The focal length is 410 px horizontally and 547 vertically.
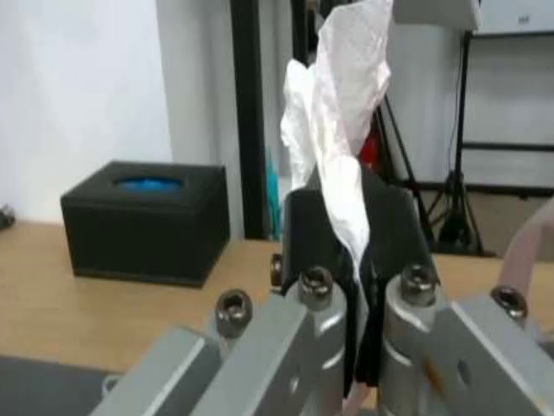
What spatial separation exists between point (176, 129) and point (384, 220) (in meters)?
0.596

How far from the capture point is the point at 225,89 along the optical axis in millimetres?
836

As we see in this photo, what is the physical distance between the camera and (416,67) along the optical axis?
258.3cm

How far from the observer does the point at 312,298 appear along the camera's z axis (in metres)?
0.093

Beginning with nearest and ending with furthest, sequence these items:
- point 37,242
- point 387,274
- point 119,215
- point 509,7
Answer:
point 387,274, point 119,215, point 37,242, point 509,7

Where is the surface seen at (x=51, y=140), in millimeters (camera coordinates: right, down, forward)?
(-378, -86, 705)

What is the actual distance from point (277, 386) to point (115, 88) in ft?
2.132

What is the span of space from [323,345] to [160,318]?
469mm

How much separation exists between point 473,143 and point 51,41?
2579mm

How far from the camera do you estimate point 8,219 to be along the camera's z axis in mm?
737

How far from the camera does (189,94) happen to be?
70.5cm

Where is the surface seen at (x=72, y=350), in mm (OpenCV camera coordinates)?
(-234, 123, 492)

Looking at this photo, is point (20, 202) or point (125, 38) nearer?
point (125, 38)

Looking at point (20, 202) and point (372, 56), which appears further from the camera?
point (20, 202)

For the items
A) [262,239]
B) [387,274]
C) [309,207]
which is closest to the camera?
[387,274]

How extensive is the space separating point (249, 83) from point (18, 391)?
0.467 metres

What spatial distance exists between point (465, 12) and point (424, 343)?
1.559 metres

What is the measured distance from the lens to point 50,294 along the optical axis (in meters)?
0.583

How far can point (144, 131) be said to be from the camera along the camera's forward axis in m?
0.660

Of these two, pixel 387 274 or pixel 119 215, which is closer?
pixel 387 274

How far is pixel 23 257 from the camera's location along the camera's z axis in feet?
2.172

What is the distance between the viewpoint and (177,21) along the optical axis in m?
0.646

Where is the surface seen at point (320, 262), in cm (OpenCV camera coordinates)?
(1.1, 1.0, 10.5)
